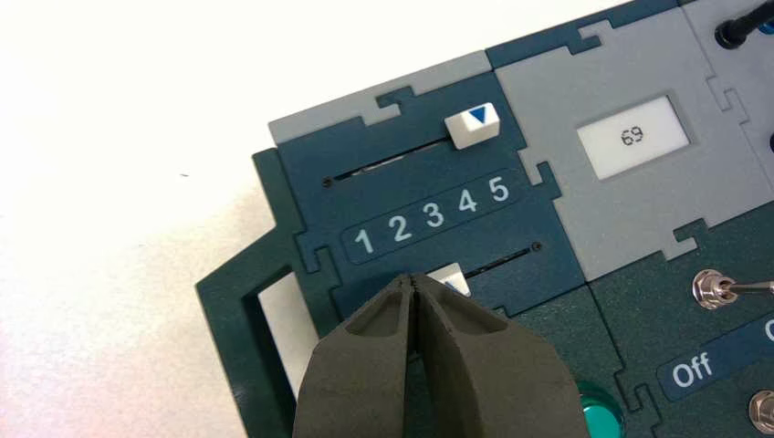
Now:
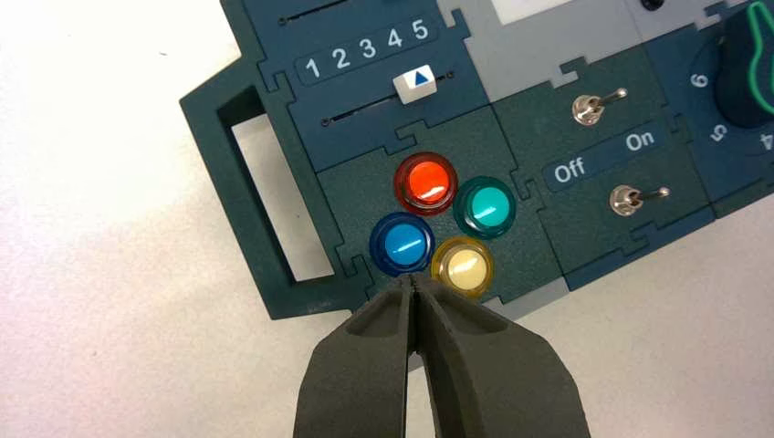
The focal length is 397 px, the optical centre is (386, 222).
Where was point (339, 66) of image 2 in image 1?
[398, 238]
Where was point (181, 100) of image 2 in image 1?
[197, 284]
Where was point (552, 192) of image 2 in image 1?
[671, 400]
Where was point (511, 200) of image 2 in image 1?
[621, 420]
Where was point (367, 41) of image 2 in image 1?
[433, 206]
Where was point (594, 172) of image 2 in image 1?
[725, 372]
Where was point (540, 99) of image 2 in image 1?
[651, 275]
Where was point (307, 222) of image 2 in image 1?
hidden
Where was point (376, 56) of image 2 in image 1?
[444, 224]
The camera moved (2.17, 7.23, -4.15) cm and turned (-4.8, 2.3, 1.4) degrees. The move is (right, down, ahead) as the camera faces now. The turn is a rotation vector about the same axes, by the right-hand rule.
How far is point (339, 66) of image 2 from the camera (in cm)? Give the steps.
In image 1: (398, 238)
Lens distortion: small
Without the rotation = (398, 238) rotated by (4.8, -2.3, -1.4) degrees = (382, 205)
Disparity in y = 205 - 66 = 139 px
Pixels from centre = 205 - 222 = -17 px
Depth = (focal length * move down - pixels from centre * move ahead) / disparity = (397 * 7.23 - (-17) * (-4.15)) / 139 = (2870.31 - 70.55) / 139 = 2799.76 / 139 = 20.1 cm
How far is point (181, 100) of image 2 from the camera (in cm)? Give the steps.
In image 1: (197, 284)
Lens distortion: small
Without the rotation = (197, 284) rotated by (4.8, -2.3, -1.4) degrees = (180, 256)
Disparity in y = 256 - 100 = 156 px
Pixels from centre = 256 - 222 = 34 px
Depth = (focal length * move down - pixels from centre * move ahead) / disparity = (397 * 7.23 - 34 * (-4.15)) / 156 = (2870.31 - (-141.1)) / 156 = 3011.41 / 156 = 19.3 cm
